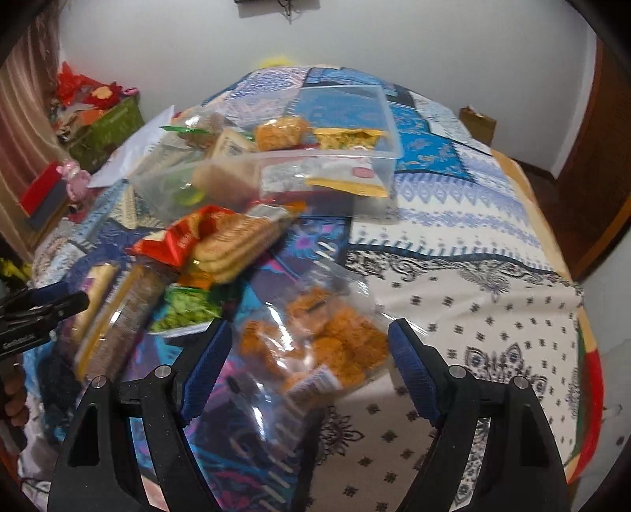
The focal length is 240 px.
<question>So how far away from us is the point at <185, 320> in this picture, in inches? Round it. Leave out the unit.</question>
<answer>5</answer>
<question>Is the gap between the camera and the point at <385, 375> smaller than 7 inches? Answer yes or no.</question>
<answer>yes</answer>
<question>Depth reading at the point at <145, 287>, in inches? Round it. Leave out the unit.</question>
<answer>6</answer>
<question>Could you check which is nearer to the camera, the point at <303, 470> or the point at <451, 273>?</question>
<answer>point at <303, 470></answer>
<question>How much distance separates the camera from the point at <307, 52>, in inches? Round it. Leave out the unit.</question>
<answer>36</answer>
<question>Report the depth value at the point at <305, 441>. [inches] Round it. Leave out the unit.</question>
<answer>4</answer>
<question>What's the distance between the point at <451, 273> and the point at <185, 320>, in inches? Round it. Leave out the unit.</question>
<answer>7</answer>
